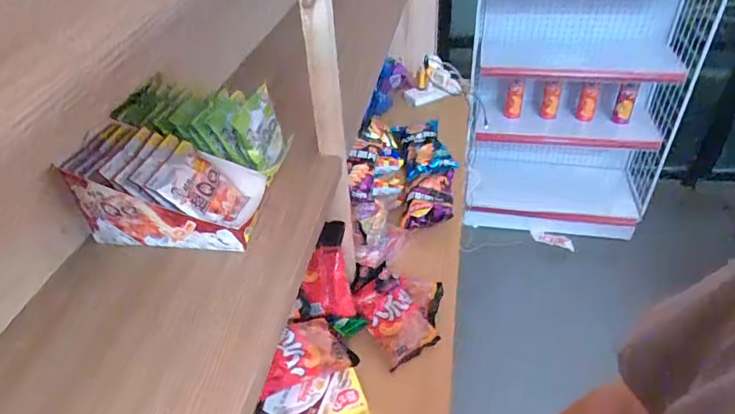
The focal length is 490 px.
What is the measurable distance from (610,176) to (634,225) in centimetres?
41.4

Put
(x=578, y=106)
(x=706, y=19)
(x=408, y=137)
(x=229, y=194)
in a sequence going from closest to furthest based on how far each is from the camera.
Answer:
(x=229, y=194) → (x=408, y=137) → (x=706, y=19) → (x=578, y=106)

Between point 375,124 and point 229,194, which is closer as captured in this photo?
point 229,194

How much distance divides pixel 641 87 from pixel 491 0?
2.209 feet

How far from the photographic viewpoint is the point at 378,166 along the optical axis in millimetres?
1140

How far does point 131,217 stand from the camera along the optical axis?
0.60 metres

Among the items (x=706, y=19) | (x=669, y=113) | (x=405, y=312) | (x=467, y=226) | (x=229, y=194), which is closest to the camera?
(x=229, y=194)

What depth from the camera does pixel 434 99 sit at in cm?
168.2

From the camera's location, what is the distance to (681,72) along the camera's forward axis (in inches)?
69.19

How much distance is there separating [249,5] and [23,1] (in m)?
0.31

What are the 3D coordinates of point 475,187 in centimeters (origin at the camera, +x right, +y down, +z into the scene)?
(48.4, -8.7, 218.5)

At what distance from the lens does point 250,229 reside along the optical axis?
0.62 m

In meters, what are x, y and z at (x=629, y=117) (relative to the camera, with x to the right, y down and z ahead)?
(1.085, -0.369, 2.024)

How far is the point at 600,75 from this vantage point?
1.92 metres

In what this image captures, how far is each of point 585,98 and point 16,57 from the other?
1.95m

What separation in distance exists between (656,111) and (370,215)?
1490 mm

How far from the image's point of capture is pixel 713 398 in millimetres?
250

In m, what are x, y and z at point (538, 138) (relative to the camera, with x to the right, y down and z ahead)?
(0.707, -0.284, 2.027)

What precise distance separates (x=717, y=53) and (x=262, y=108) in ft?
6.21

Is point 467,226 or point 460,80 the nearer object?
point 460,80

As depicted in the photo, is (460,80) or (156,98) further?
(460,80)

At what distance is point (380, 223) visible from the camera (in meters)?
1.04

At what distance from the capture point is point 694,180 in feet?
7.94
